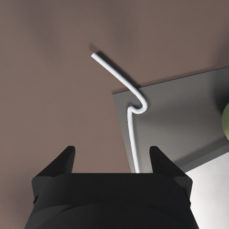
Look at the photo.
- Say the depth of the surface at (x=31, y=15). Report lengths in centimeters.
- Approx. 19.5 centimetres
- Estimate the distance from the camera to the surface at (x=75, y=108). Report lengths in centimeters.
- Approx. 22.7 centimetres
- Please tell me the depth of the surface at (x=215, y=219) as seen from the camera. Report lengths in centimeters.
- Approx. 28.0 centimetres
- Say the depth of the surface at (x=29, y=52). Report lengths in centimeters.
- Approx. 20.6 centimetres
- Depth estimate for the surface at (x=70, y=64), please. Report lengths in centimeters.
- Approx. 21.1 centimetres
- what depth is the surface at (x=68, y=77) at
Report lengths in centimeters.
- Approx. 21.6 centimetres
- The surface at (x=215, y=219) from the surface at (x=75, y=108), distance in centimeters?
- Approx. 23.4 centimetres
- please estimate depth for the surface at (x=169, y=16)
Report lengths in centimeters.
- Approx. 20.0 centimetres
